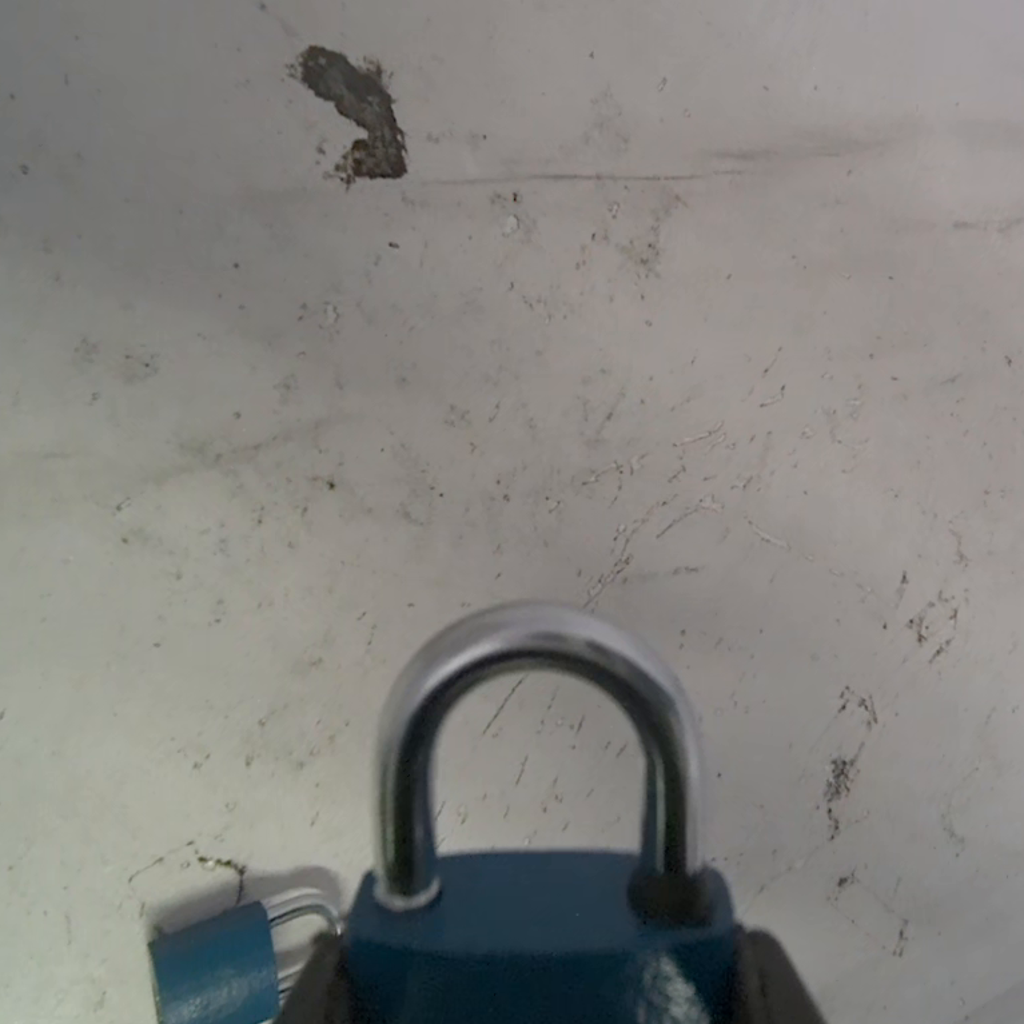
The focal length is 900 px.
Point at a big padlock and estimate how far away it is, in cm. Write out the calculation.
Location: (541, 972)
Opposite edges: (348, 923), (736, 943)
Size in pixels = sqrt((736 - 348)^2 + (943 - 923)^2) = 389 px
Physical size ≈ 3.7 cm
Depth = focal length * physical size / size in pixels = 900 * 3.7 / 389 = 8.6 cm
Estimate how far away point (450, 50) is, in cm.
22.2
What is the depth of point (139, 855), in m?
0.196
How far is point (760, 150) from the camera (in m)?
0.277
